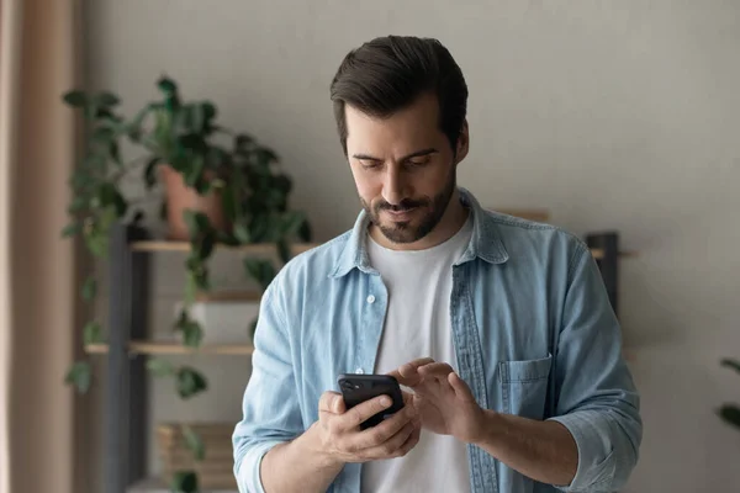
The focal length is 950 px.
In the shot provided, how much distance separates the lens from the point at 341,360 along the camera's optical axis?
1.35m

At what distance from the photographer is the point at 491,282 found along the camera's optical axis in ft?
4.39

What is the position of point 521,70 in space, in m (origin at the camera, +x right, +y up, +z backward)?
(0.46, 0.53, -2.88)

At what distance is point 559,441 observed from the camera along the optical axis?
119cm

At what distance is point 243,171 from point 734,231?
1493 millimetres

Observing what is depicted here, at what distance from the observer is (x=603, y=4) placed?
2871 millimetres

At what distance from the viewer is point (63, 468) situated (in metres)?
2.71

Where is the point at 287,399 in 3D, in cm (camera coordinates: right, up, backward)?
(-12, -22, -138)

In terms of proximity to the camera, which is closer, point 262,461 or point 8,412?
point 262,461

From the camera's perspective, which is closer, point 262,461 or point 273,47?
point 262,461

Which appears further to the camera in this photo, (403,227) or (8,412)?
(8,412)

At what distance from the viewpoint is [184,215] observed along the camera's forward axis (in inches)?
99.5

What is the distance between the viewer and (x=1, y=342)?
8.30 ft

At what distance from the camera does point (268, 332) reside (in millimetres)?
1423

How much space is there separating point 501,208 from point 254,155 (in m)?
0.75

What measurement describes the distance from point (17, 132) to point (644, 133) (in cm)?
181

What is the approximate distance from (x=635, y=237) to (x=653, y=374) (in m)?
0.42

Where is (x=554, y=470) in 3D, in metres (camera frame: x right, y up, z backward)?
(0.23, -0.28, -1.19)

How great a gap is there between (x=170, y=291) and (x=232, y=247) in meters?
0.40

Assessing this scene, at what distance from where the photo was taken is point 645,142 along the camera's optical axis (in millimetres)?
2889

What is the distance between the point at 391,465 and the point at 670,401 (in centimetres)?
182
